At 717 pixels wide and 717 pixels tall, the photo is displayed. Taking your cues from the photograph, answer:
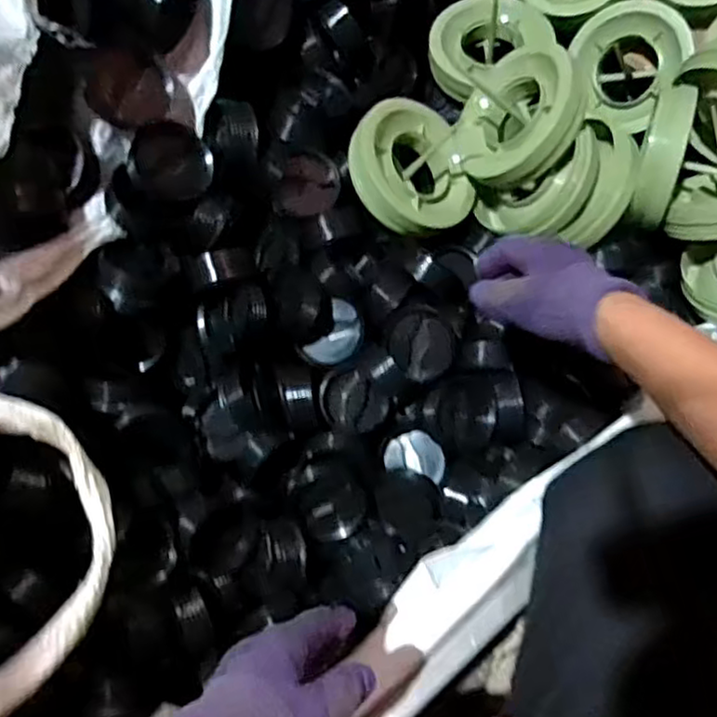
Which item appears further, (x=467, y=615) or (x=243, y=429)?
(x=243, y=429)

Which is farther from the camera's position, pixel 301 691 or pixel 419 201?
pixel 419 201

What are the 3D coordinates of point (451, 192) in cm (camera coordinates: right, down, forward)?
(9.6, -16.6, 68.7)

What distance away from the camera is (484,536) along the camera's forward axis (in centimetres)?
53.6

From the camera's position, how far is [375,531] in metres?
0.63

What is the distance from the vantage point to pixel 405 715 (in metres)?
0.49

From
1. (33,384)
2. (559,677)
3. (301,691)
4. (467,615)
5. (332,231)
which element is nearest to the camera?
(301,691)

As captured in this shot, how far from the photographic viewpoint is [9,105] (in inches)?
21.09

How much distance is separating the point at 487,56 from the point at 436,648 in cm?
61.4

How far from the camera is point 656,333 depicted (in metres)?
0.38

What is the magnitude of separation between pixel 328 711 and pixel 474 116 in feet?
1.78

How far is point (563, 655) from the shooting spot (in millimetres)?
420

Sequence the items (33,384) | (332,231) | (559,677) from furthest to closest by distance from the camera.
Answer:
(332,231), (33,384), (559,677)

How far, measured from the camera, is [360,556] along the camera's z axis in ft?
2.06

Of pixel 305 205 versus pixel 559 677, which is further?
pixel 305 205

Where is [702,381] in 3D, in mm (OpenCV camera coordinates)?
(189, 13, 356)

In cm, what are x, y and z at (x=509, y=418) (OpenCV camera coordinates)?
(14.1, 5.6, 61.5)

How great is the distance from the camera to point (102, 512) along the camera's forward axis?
1.644ft

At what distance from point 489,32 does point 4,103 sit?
18.50 inches

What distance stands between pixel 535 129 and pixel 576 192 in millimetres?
69

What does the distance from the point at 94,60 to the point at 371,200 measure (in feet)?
0.84

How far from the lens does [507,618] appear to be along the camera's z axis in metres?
0.51

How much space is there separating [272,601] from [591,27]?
667mm
